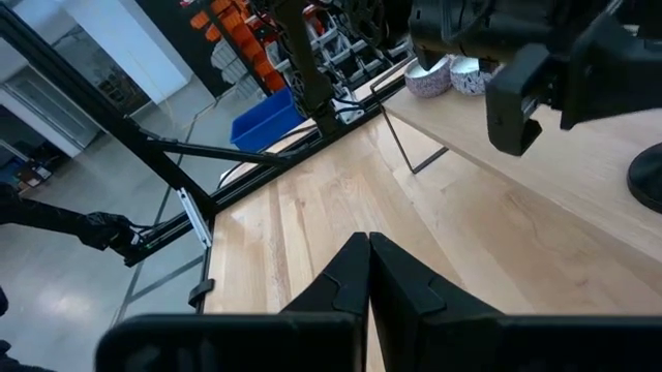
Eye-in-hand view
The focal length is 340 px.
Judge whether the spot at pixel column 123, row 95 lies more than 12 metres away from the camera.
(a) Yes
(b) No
b
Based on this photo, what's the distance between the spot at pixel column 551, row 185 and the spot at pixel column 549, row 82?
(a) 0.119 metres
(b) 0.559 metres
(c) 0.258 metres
a
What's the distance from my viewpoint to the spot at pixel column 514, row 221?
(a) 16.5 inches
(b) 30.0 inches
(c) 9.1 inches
a
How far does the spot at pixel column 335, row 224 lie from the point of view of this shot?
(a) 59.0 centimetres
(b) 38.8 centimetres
a
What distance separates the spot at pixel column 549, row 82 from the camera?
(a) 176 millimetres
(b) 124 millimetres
a
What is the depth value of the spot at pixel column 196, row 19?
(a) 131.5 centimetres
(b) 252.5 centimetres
b
